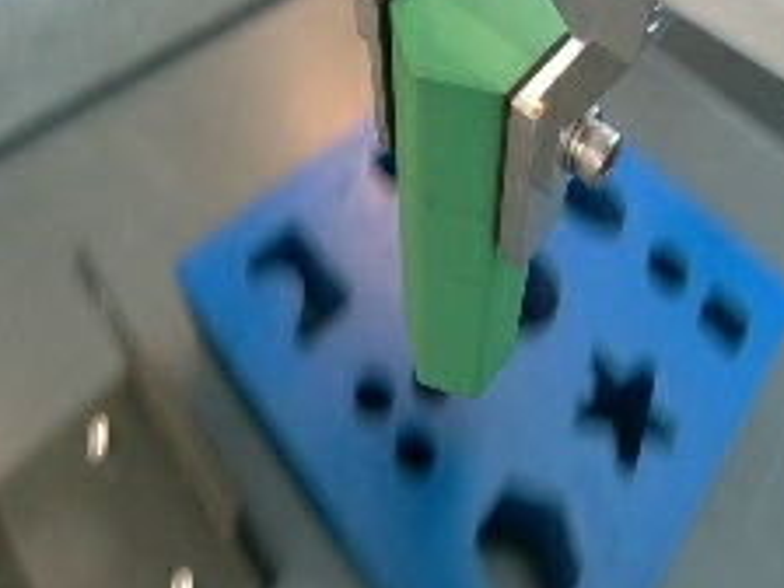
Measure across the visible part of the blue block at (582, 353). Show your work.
True span: about 23.7 cm
Edge pixels: (330, 523), (740, 248)
Apparent span = sqrt((740 - 330)^2 + (523 - 248)^2) = 494 px
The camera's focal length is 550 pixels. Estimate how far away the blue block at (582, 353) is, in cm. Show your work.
Depth = focal length * true span / apparent span = 550 * 23.7 / 494 = 26.4 cm
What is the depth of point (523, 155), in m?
0.115
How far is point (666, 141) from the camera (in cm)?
40.7
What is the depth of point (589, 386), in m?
0.251
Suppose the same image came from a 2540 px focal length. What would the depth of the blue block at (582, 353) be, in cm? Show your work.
Depth = focal length * true span / apparent span = 2540 * 23.7 / 494 = 121.9 cm
